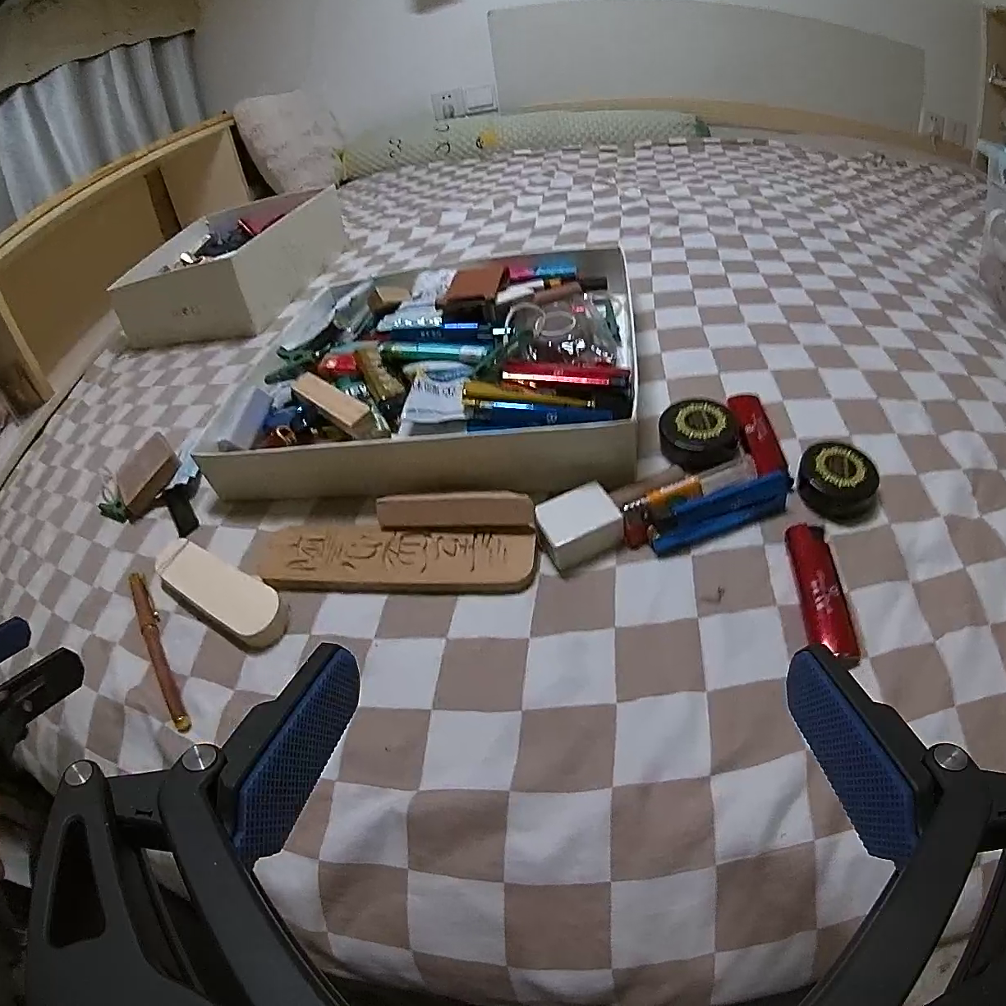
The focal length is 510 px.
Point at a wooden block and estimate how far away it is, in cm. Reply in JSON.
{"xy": [454, 510], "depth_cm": 26.6}
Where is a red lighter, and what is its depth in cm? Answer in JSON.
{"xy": [822, 596], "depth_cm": 21.3}
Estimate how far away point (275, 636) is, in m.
0.23
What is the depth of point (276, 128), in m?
0.75
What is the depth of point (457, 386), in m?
0.31
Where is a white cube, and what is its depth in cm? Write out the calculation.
Location: (580, 526)
Opposite edges: (541, 543), (618, 508)
Size in the image = sqrt((618 - 541)^2 + (543 - 508)^2) = 85 px
Real size: about 4.2 cm
Depth = focal length * real size / size in the image = 510 * 4.2 / 85 = 25.2 cm
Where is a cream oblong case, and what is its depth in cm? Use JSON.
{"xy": [222, 594], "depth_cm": 23.9}
